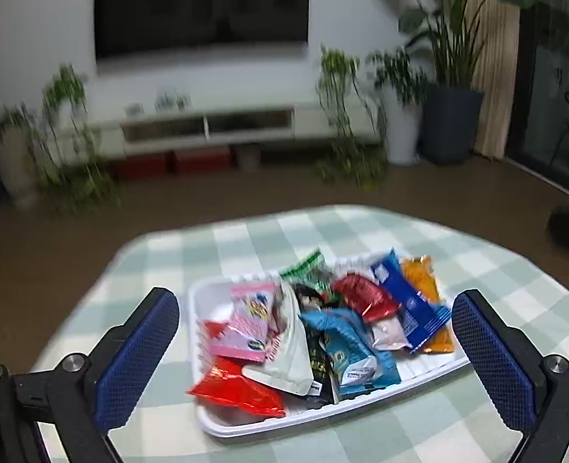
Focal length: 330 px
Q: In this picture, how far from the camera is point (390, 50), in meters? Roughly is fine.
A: Approximately 2.00 meters
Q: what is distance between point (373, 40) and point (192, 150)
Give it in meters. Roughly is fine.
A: Approximately 1.42 meters
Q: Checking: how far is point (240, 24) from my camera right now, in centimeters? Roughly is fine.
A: Approximately 173 centimeters
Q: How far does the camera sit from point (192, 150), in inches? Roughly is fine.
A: Approximately 76 inches
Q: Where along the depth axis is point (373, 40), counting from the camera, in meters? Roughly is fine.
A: Approximately 1.95 meters
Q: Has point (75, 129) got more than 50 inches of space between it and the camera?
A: Yes
